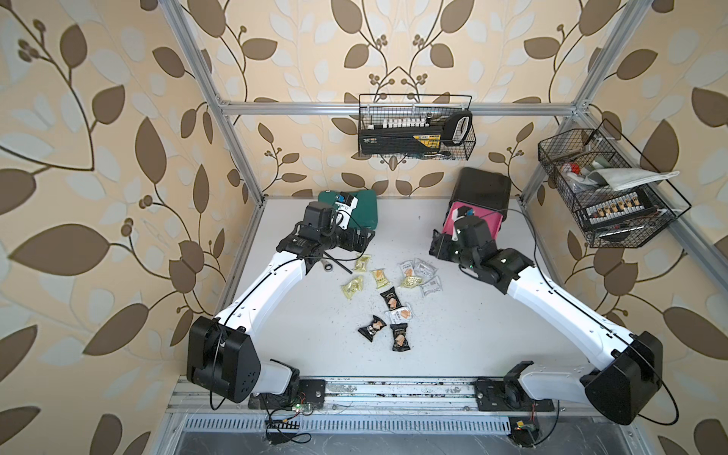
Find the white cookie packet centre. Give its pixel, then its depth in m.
(401, 314), 0.882 m
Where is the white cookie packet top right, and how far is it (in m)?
(422, 269), 0.982 m
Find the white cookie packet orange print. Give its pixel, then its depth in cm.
(407, 267), 99.3 cm
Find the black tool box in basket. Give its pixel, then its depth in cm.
(393, 136), 83.4 cm
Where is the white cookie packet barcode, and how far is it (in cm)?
(435, 284), 95.0 cm
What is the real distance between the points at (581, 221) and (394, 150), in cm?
54.7
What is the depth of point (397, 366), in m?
0.81
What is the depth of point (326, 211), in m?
0.63
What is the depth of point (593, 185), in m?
0.76
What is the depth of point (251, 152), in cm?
109.4
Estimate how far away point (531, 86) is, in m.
0.89
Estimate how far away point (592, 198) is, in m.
0.72
